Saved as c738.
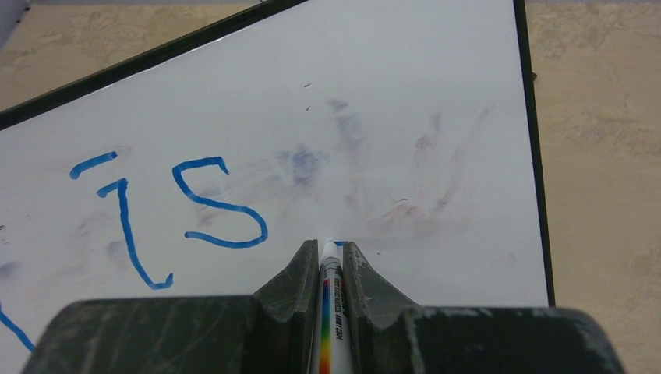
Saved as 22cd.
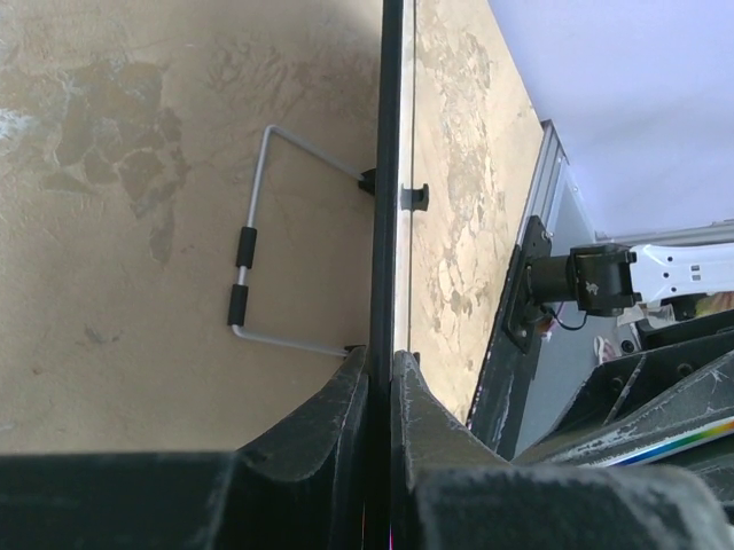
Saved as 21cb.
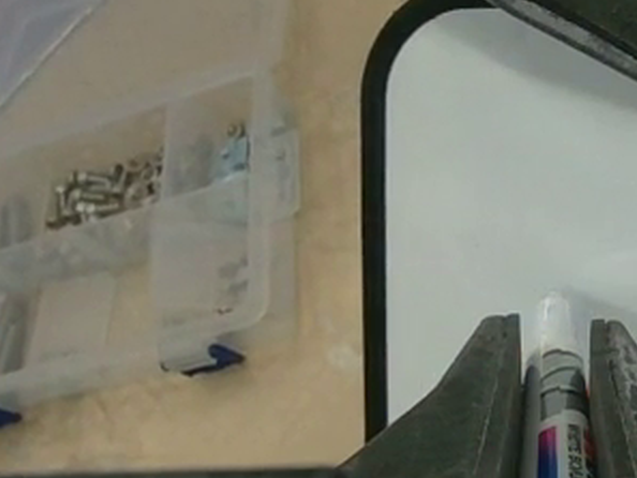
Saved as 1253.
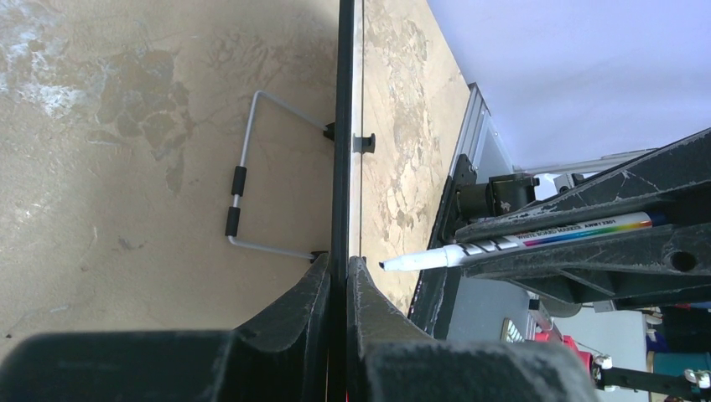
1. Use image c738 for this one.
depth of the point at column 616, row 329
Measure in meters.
0.276
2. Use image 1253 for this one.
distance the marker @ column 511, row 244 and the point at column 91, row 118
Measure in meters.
0.280
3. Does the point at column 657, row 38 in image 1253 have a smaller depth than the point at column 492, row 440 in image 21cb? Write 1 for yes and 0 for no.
0
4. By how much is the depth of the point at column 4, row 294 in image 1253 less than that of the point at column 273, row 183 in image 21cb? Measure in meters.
0.230
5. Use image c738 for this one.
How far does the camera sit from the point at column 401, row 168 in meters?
0.176
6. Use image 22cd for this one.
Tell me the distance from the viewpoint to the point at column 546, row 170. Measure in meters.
0.766
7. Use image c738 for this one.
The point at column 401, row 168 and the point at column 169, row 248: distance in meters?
0.123
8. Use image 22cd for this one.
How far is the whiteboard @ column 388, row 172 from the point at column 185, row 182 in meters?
0.211
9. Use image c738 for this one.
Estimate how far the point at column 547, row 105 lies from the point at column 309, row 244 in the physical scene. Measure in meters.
0.341
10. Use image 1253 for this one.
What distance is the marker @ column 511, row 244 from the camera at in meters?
0.157
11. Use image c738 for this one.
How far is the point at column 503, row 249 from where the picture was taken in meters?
0.216
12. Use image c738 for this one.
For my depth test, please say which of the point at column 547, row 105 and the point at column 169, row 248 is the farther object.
point at column 547, row 105
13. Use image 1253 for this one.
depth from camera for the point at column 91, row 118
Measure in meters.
0.247
